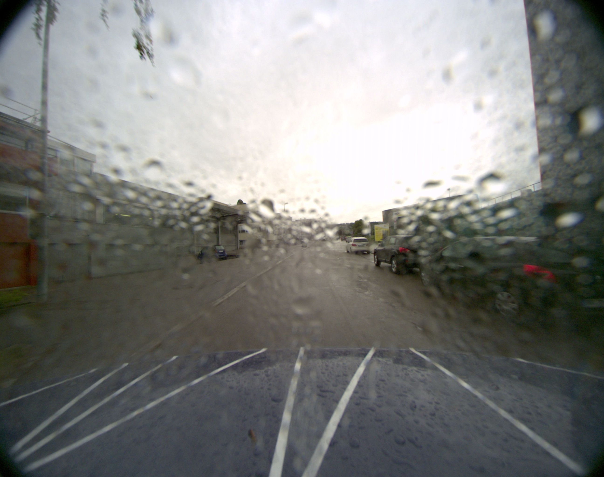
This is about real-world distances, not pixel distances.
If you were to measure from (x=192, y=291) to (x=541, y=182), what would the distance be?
15.5 metres

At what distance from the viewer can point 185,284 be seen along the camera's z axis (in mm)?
8059

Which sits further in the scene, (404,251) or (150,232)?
(150,232)

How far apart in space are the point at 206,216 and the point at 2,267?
55.5ft

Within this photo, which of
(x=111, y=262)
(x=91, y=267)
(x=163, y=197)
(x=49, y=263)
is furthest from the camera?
(x=163, y=197)

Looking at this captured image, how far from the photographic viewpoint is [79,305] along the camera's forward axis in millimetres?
5498

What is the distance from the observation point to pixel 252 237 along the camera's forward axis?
1854 inches

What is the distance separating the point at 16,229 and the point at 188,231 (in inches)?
507

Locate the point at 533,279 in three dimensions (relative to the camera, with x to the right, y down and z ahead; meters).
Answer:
(3.60, 0.60, 3.31)

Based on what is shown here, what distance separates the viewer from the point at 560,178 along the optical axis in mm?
9153

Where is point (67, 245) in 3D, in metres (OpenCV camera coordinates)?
(-16.04, 0.30, 14.45)

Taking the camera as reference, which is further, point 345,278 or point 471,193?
point 471,193

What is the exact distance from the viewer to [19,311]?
196 inches

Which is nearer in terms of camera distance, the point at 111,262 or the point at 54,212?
the point at 54,212

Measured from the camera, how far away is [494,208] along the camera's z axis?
708 inches

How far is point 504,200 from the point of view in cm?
1772

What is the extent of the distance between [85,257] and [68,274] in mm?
1434

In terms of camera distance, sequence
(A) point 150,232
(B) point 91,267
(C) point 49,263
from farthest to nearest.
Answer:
1. (A) point 150,232
2. (B) point 91,267
3. (C) point 49,263

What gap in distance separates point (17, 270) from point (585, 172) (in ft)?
91.1

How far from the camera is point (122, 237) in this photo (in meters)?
17.6

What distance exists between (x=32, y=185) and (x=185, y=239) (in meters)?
12.2

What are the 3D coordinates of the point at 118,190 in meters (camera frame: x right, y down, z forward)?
(-15.27, -4.13, 17.54)

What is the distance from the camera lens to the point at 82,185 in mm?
15289
